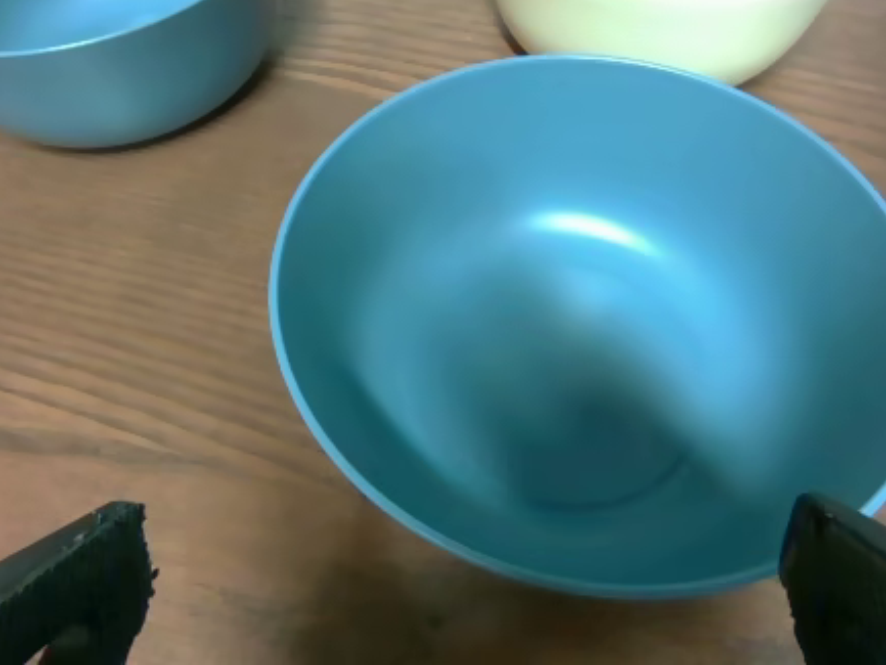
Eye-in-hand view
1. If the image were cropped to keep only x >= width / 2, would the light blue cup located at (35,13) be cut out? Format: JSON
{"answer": "yes"}
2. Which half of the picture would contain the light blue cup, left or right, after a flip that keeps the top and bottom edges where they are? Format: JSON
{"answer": "right"}
